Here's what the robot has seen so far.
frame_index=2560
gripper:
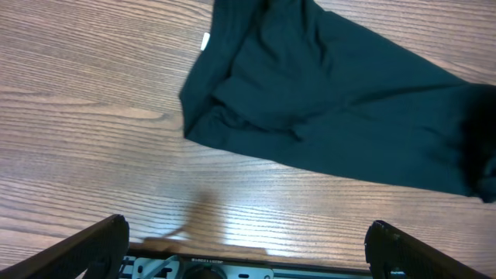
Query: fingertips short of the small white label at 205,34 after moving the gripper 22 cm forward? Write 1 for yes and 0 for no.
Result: 1
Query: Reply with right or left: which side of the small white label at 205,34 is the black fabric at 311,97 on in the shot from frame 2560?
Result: right
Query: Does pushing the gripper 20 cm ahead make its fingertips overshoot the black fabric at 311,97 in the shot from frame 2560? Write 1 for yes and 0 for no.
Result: 0
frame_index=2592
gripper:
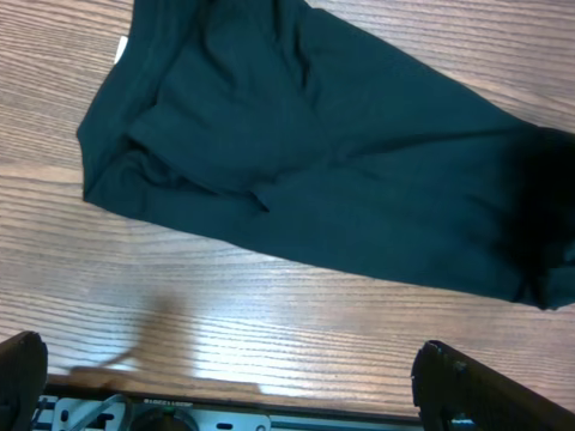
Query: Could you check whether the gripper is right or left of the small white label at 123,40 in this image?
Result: right
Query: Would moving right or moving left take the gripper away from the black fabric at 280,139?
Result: left
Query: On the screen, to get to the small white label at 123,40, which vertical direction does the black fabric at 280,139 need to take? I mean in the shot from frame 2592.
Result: up
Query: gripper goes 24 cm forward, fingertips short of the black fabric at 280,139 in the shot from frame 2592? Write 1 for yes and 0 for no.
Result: 1
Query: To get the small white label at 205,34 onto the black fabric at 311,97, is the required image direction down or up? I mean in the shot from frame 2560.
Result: down
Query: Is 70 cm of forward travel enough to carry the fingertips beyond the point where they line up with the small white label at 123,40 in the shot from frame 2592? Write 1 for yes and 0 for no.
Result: 1
